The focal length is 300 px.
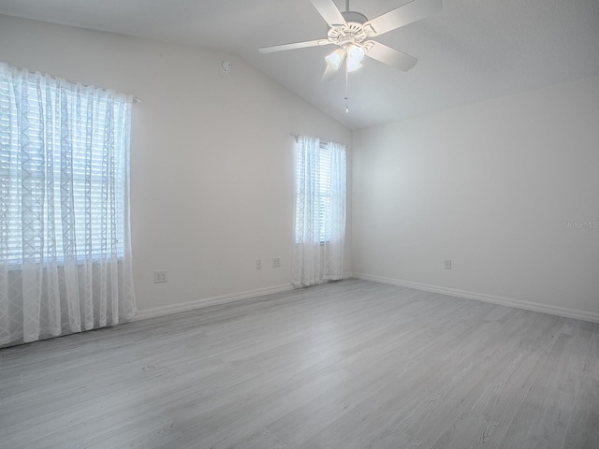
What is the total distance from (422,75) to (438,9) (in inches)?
70.3

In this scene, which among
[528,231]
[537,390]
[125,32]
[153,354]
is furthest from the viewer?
[528,231]

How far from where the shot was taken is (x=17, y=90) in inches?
90.2

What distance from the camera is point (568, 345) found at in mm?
2441

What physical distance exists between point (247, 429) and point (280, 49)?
2470 mm

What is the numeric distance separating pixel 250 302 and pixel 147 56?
277cm

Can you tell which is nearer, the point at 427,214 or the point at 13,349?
the point at 13,349

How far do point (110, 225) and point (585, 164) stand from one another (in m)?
4.61

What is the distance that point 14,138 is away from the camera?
2289mm

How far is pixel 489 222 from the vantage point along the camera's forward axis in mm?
3654

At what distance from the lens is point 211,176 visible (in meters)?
3.43

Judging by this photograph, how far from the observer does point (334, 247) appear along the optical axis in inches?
182

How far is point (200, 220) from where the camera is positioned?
3.34m

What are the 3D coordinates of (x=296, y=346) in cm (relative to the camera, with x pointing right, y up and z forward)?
(-3, -95, 236)

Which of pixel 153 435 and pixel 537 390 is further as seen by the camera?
pixel 537 390

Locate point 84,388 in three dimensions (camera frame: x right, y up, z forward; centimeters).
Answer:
(-125, -96, 177)

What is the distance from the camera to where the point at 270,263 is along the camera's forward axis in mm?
3986

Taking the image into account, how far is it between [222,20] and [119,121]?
1.31 metres

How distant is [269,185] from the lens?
3.95m

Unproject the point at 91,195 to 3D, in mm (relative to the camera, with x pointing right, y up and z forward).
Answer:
(-1786, 253, 2602)

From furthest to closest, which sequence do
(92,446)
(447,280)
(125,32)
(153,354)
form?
(447,280), (125,32), (153,354), (92,446)

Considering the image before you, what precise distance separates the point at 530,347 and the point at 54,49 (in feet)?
14.8
